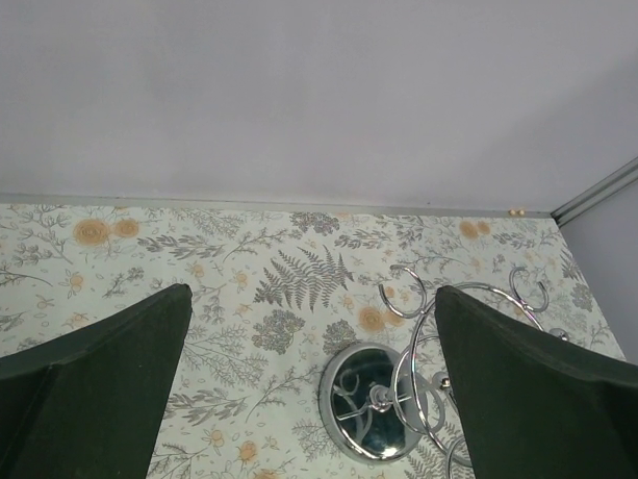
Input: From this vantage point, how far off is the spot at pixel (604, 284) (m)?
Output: Approximately 0.791 m.
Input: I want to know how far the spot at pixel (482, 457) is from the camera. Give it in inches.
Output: Depth: 4.2 in.
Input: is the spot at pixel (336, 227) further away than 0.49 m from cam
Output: Yes
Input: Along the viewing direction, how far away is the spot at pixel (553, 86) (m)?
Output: It's roughly 0.519 m from the lens.
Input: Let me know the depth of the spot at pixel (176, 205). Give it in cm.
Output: Around 56.3 cm.
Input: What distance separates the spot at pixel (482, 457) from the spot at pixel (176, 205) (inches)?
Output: roughly 20.7 in
